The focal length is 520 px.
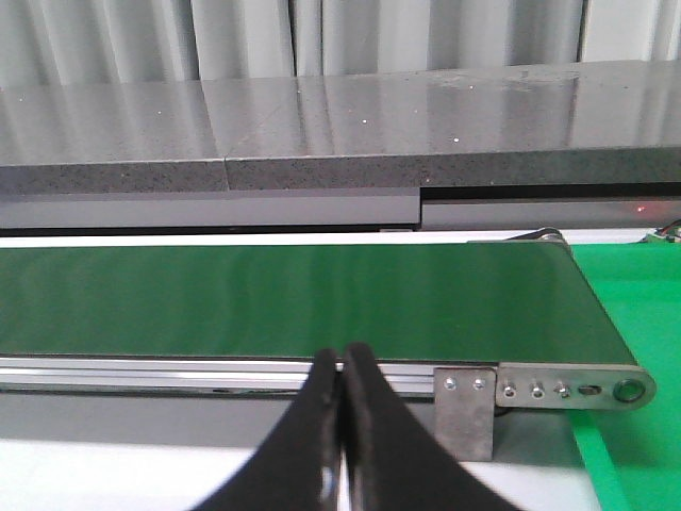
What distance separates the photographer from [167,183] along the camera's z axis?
626mm

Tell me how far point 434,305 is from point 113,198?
18.58 inches

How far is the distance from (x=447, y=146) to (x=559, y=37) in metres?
0.708

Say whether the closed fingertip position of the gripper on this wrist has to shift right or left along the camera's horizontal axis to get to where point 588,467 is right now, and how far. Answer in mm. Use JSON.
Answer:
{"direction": "right", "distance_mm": 123}

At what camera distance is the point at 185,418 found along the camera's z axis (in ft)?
1.236

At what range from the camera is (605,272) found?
19.05 inches

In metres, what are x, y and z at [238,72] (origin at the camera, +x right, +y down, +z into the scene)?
(-0.262, -0.426, 1.298)

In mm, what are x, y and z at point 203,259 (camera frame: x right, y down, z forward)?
(-118, 12, 437)

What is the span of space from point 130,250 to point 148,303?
99 mm

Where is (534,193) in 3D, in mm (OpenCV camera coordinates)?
(217, -59, 598)

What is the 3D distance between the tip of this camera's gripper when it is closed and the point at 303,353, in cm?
20.3

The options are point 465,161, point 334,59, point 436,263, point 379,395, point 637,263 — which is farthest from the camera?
point 334,59

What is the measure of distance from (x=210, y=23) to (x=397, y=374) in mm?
1160

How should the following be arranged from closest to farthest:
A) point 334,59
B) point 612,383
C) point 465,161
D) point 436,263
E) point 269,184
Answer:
point 612,383 → point 436,263 → point 465,161 → point 269,184 → point 334,59

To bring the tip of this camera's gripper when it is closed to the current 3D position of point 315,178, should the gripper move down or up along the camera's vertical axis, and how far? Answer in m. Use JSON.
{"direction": "up", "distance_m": 0.108}

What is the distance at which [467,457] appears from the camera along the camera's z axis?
0.321m

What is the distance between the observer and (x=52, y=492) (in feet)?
1.069

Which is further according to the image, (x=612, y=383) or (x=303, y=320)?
(x=303, y=320)

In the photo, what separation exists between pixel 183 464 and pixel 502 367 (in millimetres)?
211

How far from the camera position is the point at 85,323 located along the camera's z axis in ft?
1.195

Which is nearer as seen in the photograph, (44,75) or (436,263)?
(436,263)

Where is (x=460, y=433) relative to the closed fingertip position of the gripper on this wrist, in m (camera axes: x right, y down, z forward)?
(0.069, 0.081, 0.196)

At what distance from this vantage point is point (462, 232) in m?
0.613

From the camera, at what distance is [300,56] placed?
1.237 meters

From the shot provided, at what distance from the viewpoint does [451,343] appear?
0.313 metres

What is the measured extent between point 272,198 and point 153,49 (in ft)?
2.920
